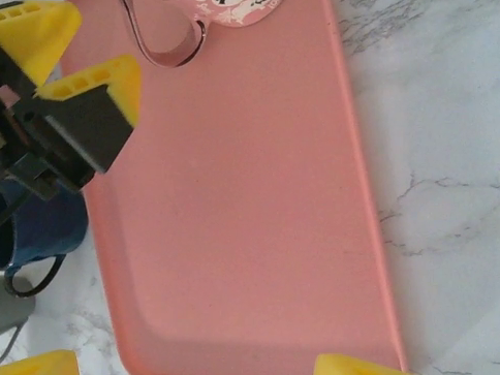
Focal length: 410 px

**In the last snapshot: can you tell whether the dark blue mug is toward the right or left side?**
left

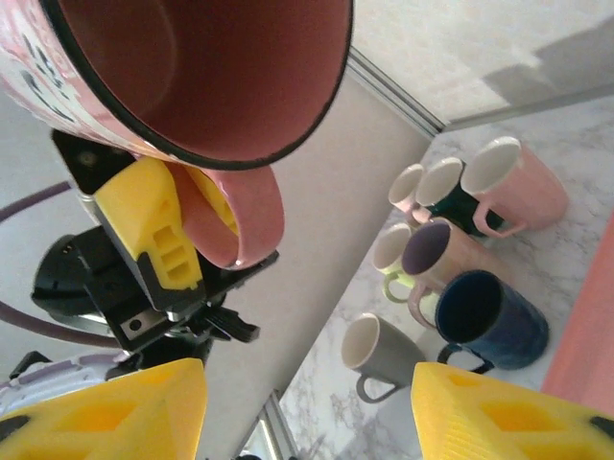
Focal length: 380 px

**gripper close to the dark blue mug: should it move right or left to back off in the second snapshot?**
left

